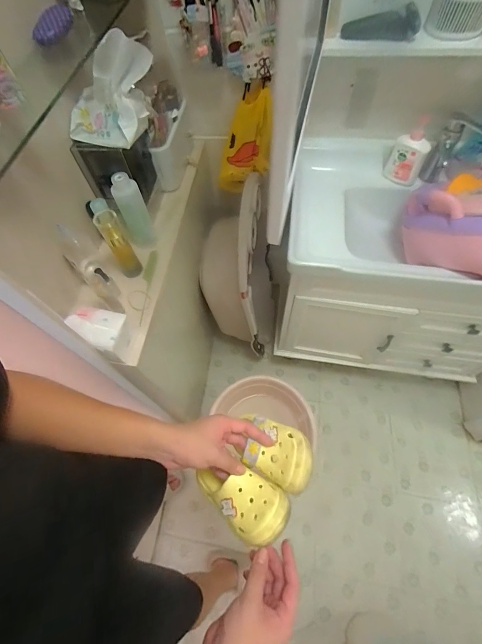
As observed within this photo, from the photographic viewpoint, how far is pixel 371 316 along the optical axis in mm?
1033

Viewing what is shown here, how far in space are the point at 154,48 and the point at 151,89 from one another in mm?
111

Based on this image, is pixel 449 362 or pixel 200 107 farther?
pixel 449 362

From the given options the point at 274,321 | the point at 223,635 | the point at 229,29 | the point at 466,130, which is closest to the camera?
the point at 223,635

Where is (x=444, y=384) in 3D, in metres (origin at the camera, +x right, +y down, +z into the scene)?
(0.863, 0.258, 1.460)

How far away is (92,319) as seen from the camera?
2.183ft

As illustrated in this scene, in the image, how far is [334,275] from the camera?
855mm

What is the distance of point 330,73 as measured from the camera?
2.672ft

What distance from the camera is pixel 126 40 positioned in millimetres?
547

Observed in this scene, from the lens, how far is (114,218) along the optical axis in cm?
65.4

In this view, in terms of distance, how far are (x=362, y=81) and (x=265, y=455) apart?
37.18 inches

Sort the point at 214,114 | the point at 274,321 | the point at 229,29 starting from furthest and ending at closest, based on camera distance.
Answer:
1. the point at 274,321
2. the point at 214,114
3. the point at 229,29

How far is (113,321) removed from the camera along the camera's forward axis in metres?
0.67

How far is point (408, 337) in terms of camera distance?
3.630 ft

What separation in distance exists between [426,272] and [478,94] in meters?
0.46

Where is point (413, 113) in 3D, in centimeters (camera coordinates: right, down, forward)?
(47.1, -57.4, 87.5)

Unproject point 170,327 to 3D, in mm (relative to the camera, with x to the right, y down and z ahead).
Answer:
(-279, 17, 1249)

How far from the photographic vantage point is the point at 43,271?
706mm

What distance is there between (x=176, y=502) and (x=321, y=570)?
57.2cm

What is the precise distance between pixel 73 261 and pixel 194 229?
0.57 metres

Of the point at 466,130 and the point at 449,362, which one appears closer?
the point at 466,130

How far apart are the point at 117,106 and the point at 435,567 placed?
1685 millimetres

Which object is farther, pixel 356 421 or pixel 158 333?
pixel 356 421
